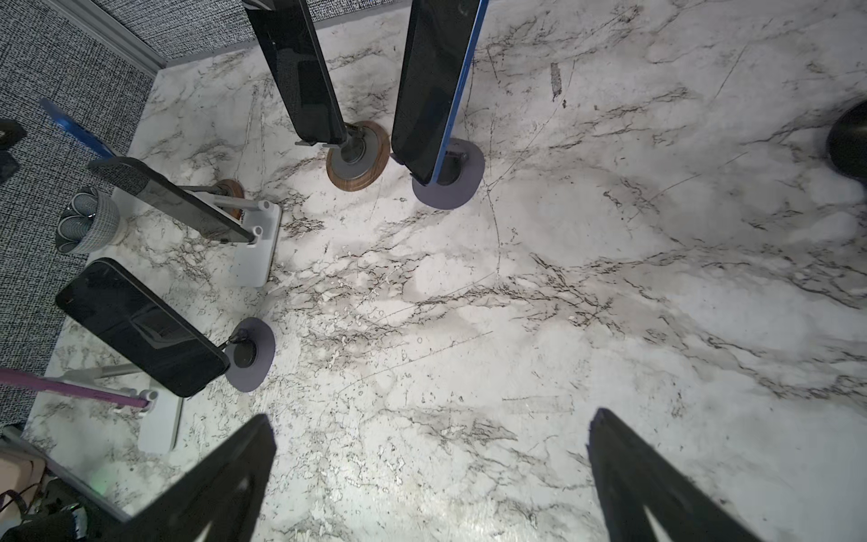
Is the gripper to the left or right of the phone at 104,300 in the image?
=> Right.
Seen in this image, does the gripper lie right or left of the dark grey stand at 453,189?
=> Left.
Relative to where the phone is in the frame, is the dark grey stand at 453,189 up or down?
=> Up.
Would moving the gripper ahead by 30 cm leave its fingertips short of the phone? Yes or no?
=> No.
